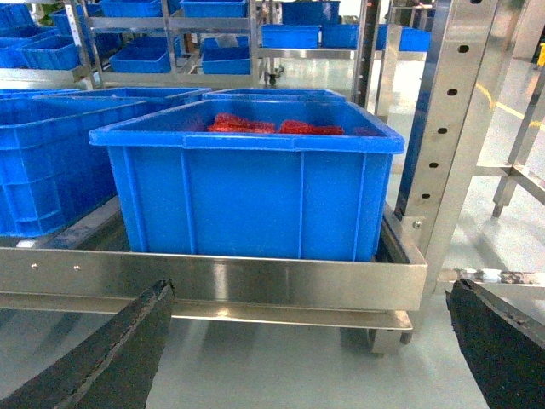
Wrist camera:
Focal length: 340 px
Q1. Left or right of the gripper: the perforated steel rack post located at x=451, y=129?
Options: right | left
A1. right

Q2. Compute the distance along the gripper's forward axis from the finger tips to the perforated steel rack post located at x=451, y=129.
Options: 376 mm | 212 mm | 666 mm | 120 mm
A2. 376 mm

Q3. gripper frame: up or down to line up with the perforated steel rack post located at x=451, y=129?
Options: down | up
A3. down

